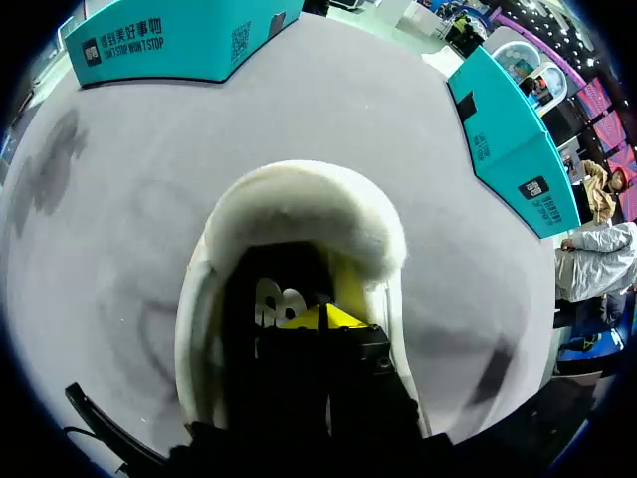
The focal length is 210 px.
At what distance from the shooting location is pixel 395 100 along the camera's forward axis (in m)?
0.244

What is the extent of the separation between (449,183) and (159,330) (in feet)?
1.069

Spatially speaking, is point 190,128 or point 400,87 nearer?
point 190,128

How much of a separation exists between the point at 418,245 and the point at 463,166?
168mm

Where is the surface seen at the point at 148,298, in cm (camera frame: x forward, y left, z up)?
(10.9, 12.7, -5.0)

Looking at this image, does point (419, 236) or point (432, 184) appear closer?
point (419, 236)

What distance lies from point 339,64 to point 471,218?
11.01 inches

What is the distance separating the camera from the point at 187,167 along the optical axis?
143 mm

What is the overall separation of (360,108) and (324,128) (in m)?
0.066

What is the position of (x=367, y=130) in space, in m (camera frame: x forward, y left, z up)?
(0.206, -0.048, 0.105)

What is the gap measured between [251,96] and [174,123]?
84 mm

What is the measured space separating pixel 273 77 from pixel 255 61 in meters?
0.048

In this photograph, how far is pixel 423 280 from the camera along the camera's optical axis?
17.5cm

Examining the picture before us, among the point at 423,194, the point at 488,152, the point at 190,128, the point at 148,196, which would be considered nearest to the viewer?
the point at 148,196

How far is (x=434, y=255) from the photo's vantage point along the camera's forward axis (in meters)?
0.187

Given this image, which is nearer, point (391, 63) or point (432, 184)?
point (432, 184)

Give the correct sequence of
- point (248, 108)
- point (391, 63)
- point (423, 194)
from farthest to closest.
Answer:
point (391, 63), point (423, 194), point (248, 108)

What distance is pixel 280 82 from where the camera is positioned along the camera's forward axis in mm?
195

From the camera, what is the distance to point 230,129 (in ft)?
0.533

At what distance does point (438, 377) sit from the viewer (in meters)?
0.152

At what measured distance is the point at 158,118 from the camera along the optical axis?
144mm

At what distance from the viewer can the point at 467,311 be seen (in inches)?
7.19

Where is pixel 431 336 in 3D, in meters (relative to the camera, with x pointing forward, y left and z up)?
(0.162, -0.103, -0.101)
